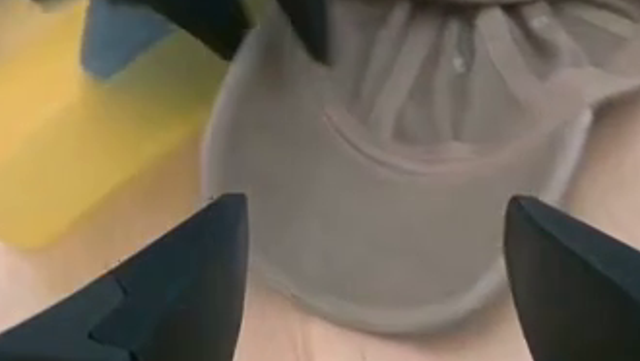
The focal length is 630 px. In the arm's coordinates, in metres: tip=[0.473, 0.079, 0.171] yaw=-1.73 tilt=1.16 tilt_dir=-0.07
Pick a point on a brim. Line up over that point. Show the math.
Brim: pixel (379, 257)
Where the gripper would land: below the picture
Offset right in the picture ≈ -0.014 m
Offset up in the picture ≈ 0.095 m
Picture right, in the arm's axes = (cos(yaw), sin(yaw)) = (cos(-1.73), sin(-1.73)) = (-0.159, -0.987)
Picture up, in the arm's axes = (-sin(yaw), cos(yaw)) = (0.987, -0.159)
Move = offset right * picture right + offset up * picture up = -0.014 * (-0.159, -0.987) + 0.095 * (0.987, -0.159) = (0.096, -0.001) m
Target = tip + move = (0.473, 0.079) + (0.096, -0.001) = (0.569, 0.078) m
Length of the move = sqrt(0.096^2 + (-0.001)^2) = 0.096 m
Lined up already (within 0.02 m)? 0.096 >= 0.02, so no
